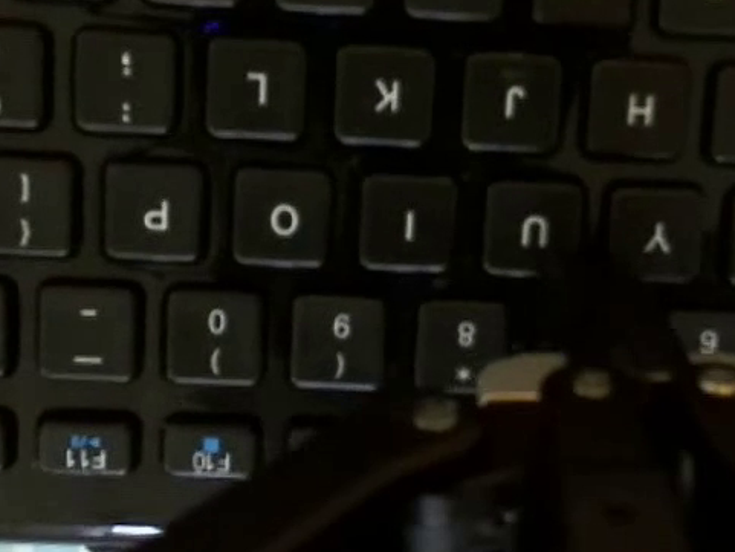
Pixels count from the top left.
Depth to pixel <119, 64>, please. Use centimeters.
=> 15.8
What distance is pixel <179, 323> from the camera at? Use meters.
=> 0.169
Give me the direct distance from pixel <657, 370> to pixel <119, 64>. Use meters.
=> 0.085
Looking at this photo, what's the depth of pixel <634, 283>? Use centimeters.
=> 15.9
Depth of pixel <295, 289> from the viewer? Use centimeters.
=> 17.0
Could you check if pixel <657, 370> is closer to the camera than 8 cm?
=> no
